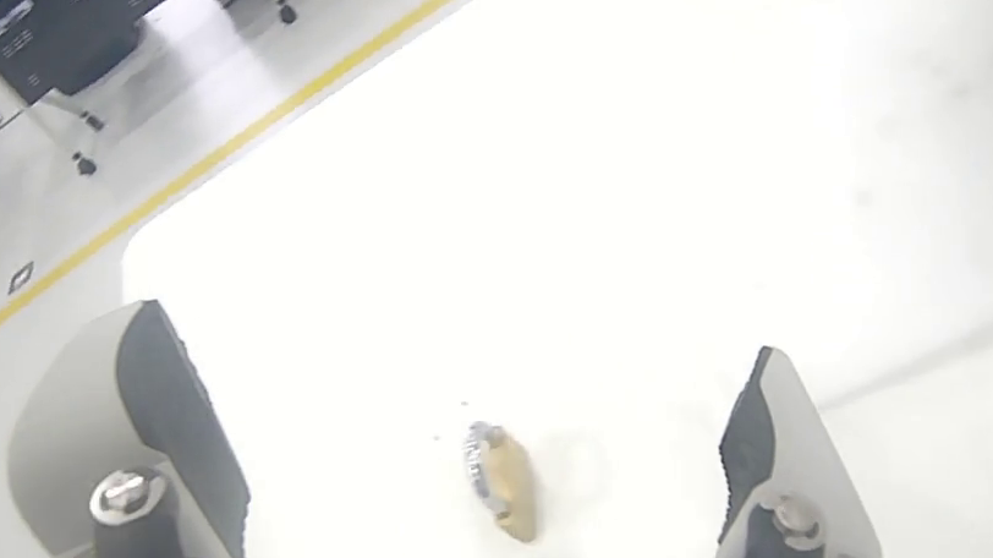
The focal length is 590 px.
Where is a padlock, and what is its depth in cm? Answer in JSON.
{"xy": [500, 485], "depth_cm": 24.7}
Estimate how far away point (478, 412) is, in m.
0.303
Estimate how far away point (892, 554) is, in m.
0.207
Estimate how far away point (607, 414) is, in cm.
27.6
